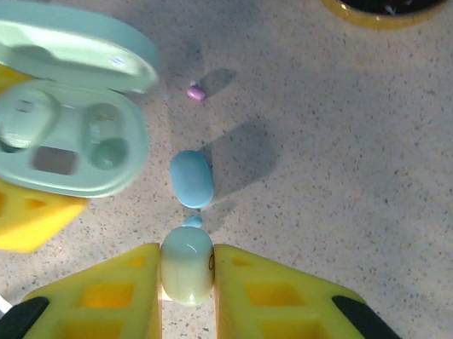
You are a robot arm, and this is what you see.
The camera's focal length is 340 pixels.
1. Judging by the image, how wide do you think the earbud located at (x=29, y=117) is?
Edge to edge, the earbud located at (x=29, y=117) spans 0.8 in.
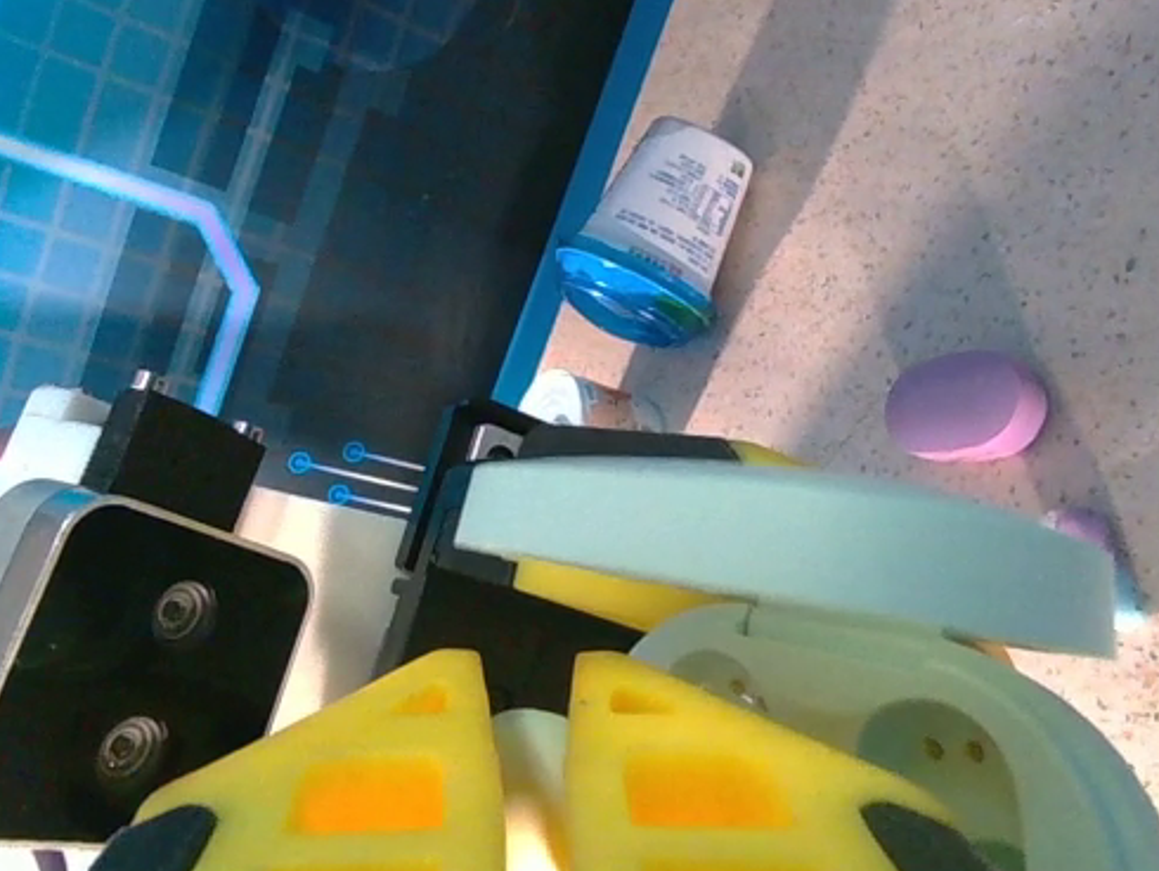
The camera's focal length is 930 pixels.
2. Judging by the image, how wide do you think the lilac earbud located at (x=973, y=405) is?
Edge to edge, the lilac earbud located at (x=973, y=405) spans 2.3 in.
